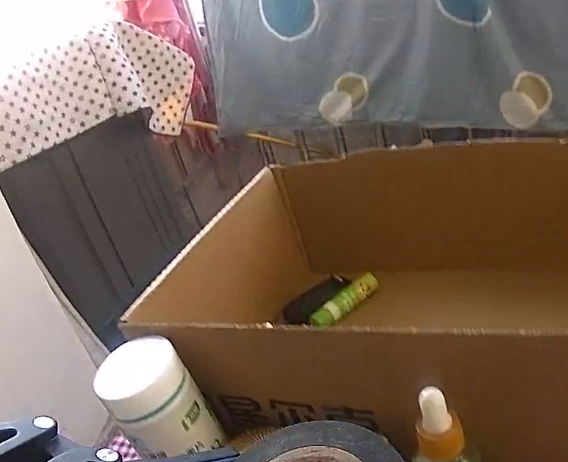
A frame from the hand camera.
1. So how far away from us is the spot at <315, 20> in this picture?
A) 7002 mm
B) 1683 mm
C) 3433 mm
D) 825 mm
B
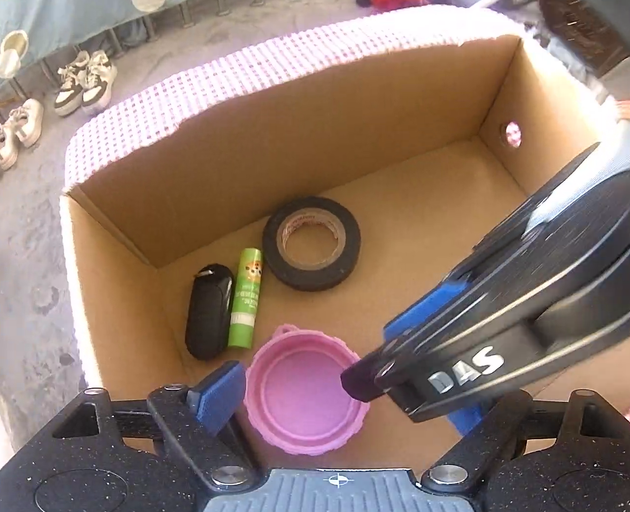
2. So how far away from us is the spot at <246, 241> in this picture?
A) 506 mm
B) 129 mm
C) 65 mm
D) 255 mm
D
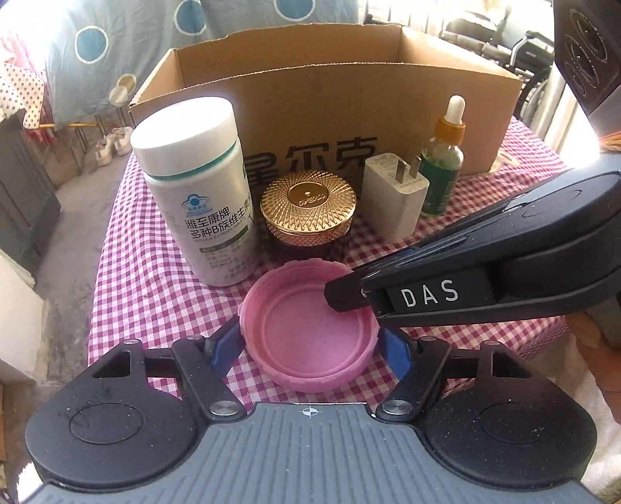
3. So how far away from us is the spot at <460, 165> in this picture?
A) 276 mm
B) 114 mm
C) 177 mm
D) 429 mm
C
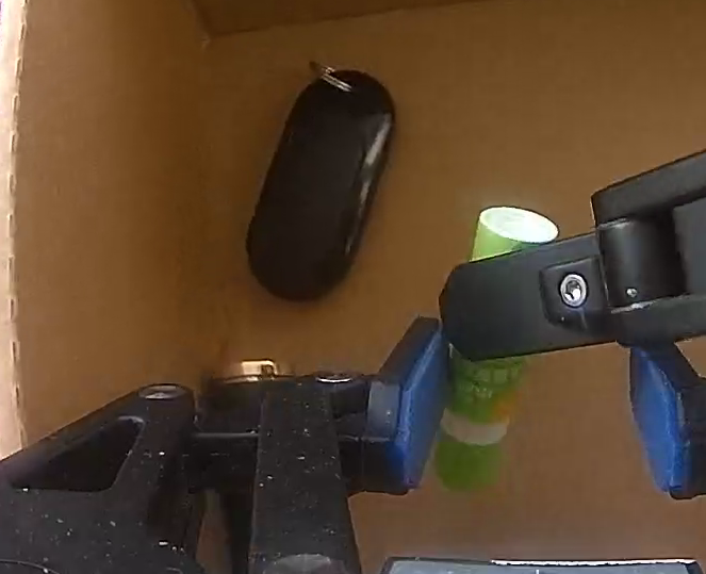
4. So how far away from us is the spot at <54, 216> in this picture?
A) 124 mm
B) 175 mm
A
